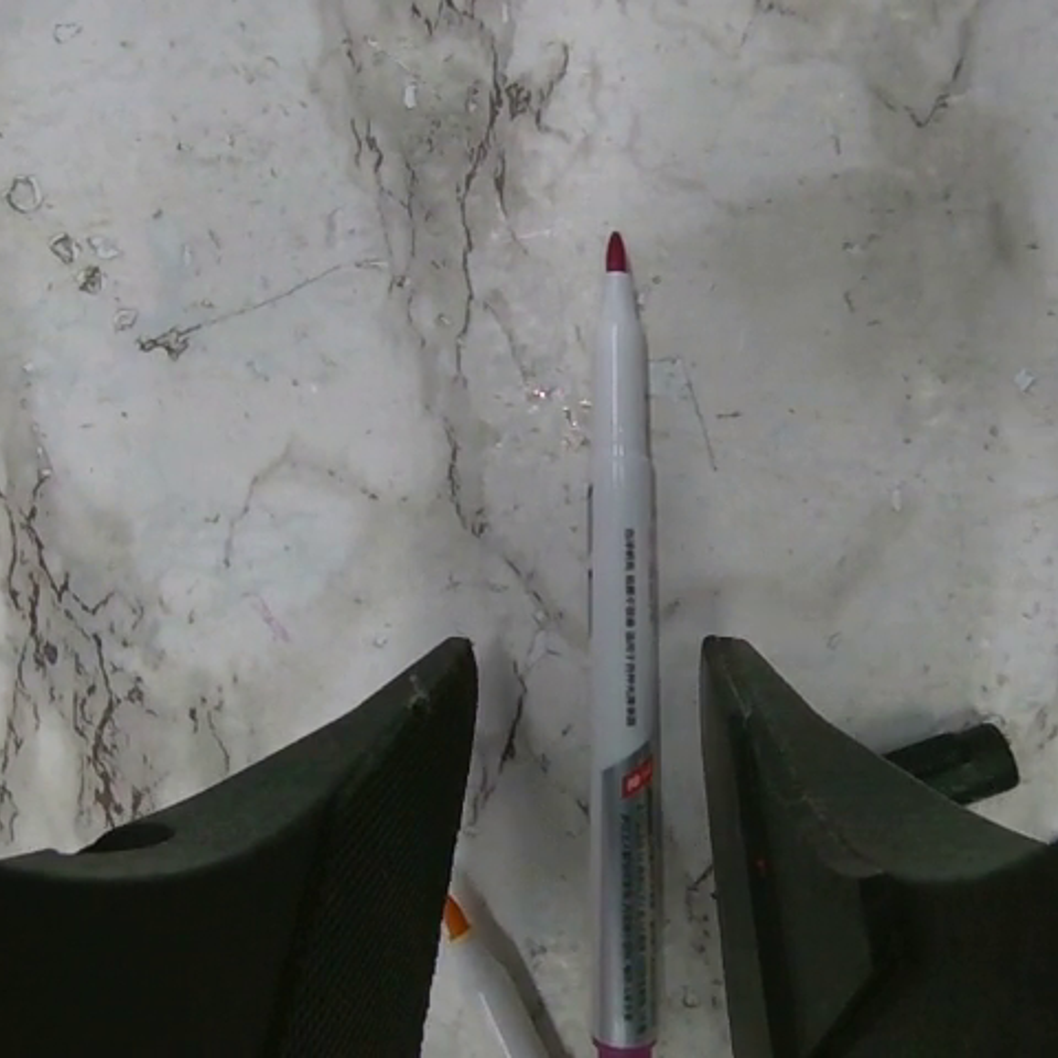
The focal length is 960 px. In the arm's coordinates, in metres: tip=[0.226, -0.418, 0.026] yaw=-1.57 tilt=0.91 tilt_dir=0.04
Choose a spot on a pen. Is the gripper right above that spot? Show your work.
Pen: at (622, 545)
Where the gripper would land: (589, 658)
Error right in the picture: about 0.005 m
Error up in the picture: about 0.018 m
Picture right, in the arm's axes = (cos(yaw), sin(yaw)) = (cos(-1.57), sin(-1.57)) = (0.001, -1.000)
Picture up, in the arm's axes = (-sin(yaw), cos(yaw)) = (1.000, 0.001)
Move = error right * picture right + error up * picture up = 0.005 * (0.001, -1.000) + 0.018 * (1.000, 0.001) = (0.018, -0.005) m
New position = tip + move = (0.226, -0.418) + (0.018, -0.005) = (0.244, -0.423) m
Distance to move = sqrt(0.018^2 + (-0.005)^2) = 0.019 m
Lined up (within 0.02 m)? 0.019 < 0.02, so yes
